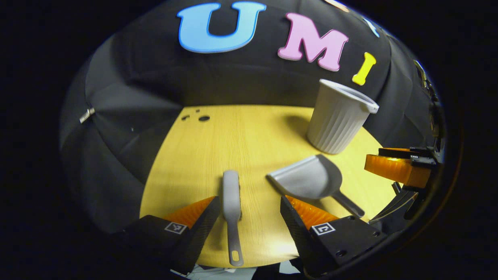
the dustpan seen at (310, 178) z distance from camera: 32.9 cm
depth of the table seen at (203, 154): 40.5 cm
the spot at pixel (220, 144)/the spot at pixel (211, 184) farther from lens: The spot at pixel (220, 144)
